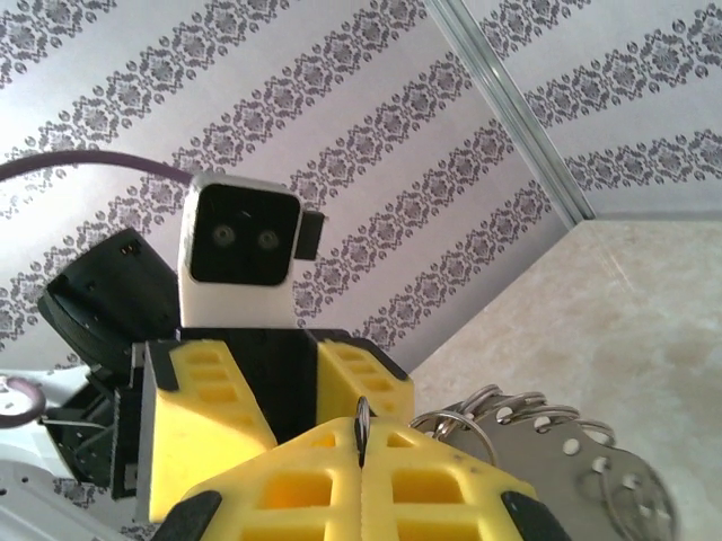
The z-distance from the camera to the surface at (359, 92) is 28.3 inches.
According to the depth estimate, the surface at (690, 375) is 15.8 inches from the camera.
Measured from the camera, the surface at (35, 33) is 24.1 inches away.
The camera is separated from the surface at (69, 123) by 25.0 inches.
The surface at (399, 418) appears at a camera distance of 5.2 inches.
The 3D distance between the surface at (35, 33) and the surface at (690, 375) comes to 35.1 inches.
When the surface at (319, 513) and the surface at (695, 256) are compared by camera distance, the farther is the surface at (695, 256).
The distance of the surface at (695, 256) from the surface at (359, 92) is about 20.6 inches.
